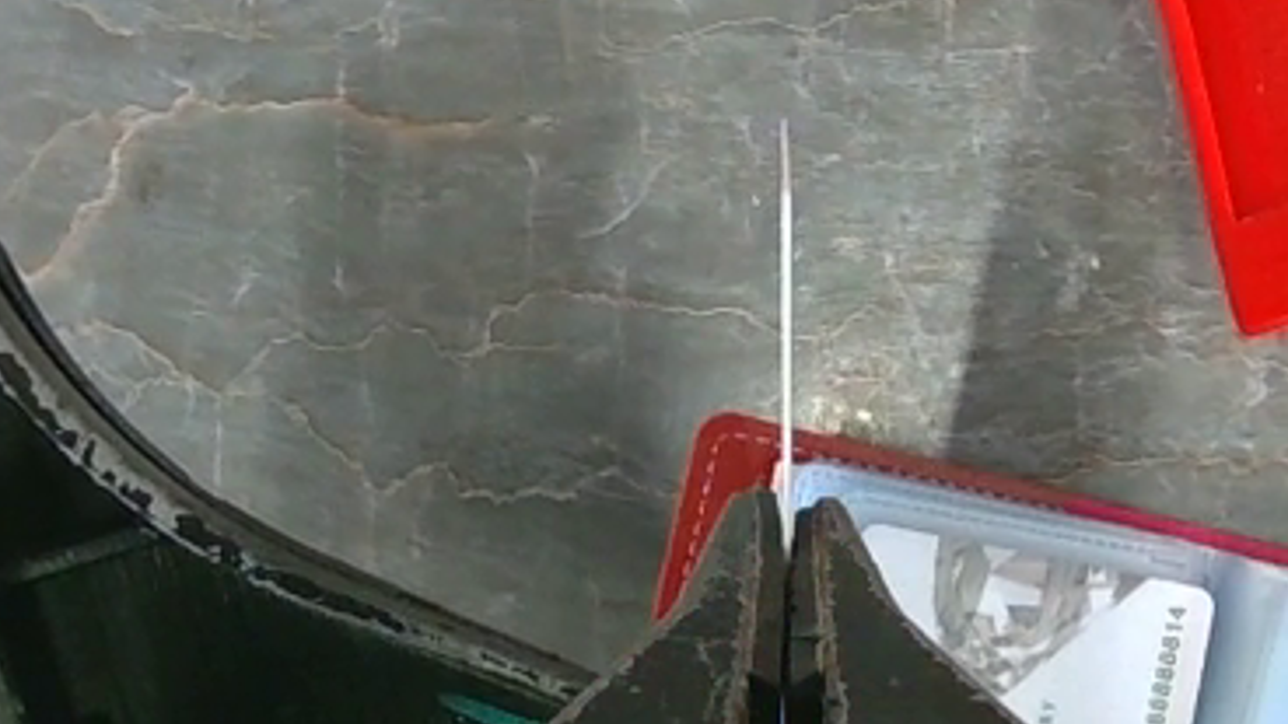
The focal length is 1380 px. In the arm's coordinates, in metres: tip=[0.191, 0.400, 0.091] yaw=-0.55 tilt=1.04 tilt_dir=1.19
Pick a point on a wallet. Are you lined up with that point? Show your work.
Wallet: pixel (1167, 648)
Going straight down, the gripper lands at: (911, 539)
Offset right in the picture ~ 0.037 m
Offset up in the picture ~ -0.017 m
Picture right, in the arm's axes = (cos(yaw), sin(yaw)) = (cos(-0.55), sin(-0.55)) = (0.853, -0.523)
Picture up, in the arm's axes = (-sin(yaw), cos(yaw)) = (0.523, 0.853)
Move = offset right * picture right + offset up * picture up = 0.037 * (0.853, -0.523) + (-0.017) * (0.523, 0.853) = (0.023, -0.034) m
New position = tip + move = (0.191, 0.400) + (0.023, -0.034) = (0.214, 0.366) m
Length of the move = sqrt(0.023**2 + (-0.034)**2) = 0.041 m
Lined up (within 0.02 m)? 0.041 >= 0.02, so no
